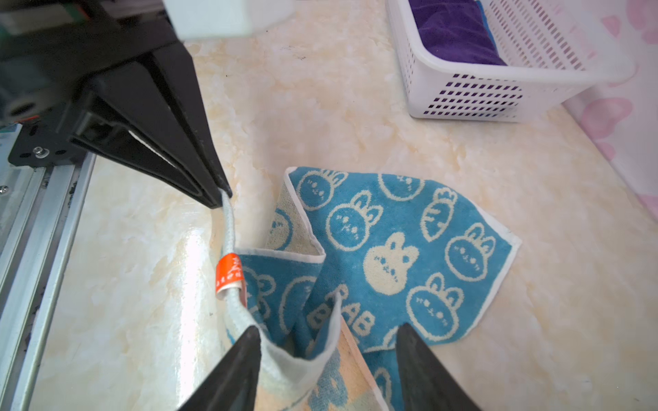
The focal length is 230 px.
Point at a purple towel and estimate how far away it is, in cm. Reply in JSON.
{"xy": [453, 32], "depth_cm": 38.2}
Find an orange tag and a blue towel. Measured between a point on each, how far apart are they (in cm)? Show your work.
Orange tag: at (229, 276), depth ≈ 11.3 cm
Blue towel: at (387, 240), depth ≈ 26.4 cm
Gap across the image ≈ 11.7 cm
Depth gap = 26.4 − 11.3 = 15.1 cm
Total distance = √(gap across the image² + depth gap²) = √(11.7² + 15.1²) = 19.1 cm
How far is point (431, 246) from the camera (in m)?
0.266
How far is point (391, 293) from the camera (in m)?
0.243
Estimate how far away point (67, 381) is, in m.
0.195
